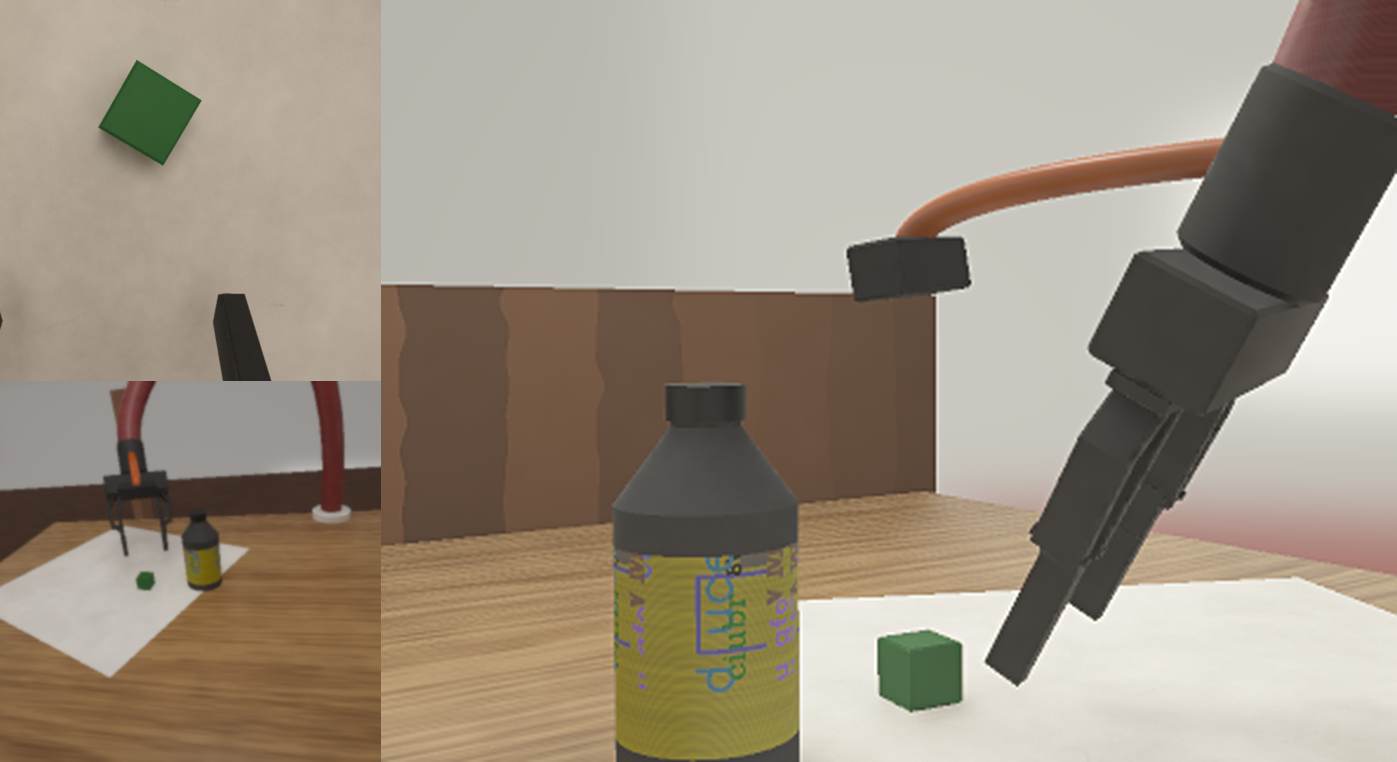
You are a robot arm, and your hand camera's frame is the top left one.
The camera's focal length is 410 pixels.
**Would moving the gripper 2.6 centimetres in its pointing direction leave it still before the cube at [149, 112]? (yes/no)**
Yes.

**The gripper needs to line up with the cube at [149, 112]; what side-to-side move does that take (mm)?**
15 millimetres to the right.

